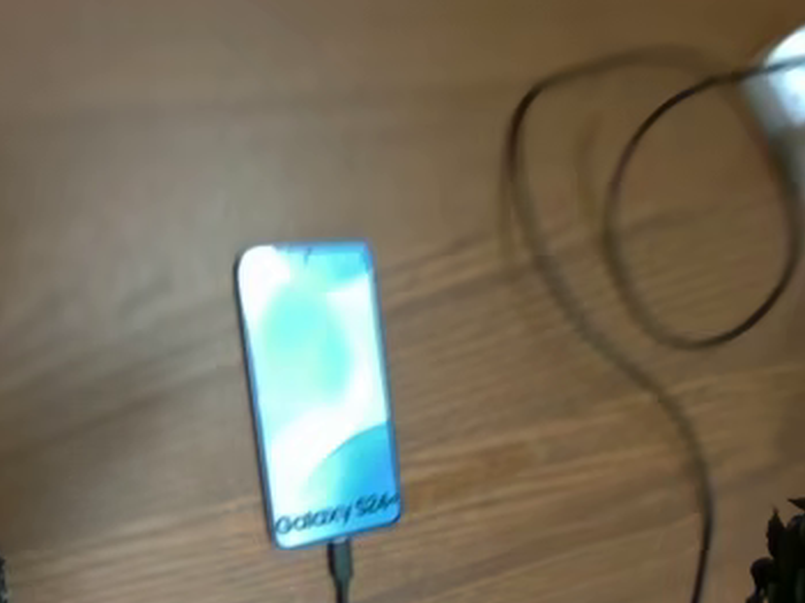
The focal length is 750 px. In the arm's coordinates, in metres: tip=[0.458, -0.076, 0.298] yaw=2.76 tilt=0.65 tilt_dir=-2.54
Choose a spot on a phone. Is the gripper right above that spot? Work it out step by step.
Phone: at (304, 281)
Where the gripper would land: (127, 407)
Error right in the image ~ 0.089 m
Error up in the image ~ 0.066 m
Image right, in the arm's axes = (cos(yaw), sin(yaw)) = (cos(2.76), sin(2.76)) = (-0.928, 0.372)
Image up, in the arm's axes = (-sin(yaw), cos(yaw)) = (-0.372, -0.928)
Move = error right * image right + error up * image up = 0.089 * (-0.928, 0.372) + 0.066 * (-0.372, -0.928) = (-0.107, -0.028) m
Goal = tip + move = (0.458, -0.076) + (-0.107, -0.028) = (0.351, -0.104) m
Distance to move = sqrt((-0.107)**2 + (-0.028)**2) = 0.111 m
Lined up (within 0.02 m)? 0.111 >= 0.02, so no
